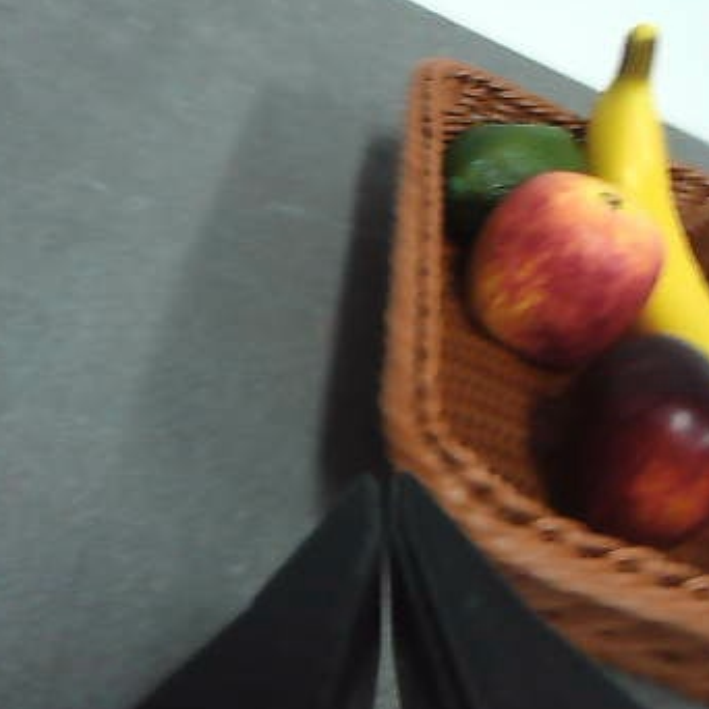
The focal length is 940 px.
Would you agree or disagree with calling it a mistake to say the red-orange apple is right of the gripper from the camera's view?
disagree
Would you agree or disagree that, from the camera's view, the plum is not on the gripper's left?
agree
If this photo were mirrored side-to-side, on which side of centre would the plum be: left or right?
left
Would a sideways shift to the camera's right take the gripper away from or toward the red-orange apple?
toward
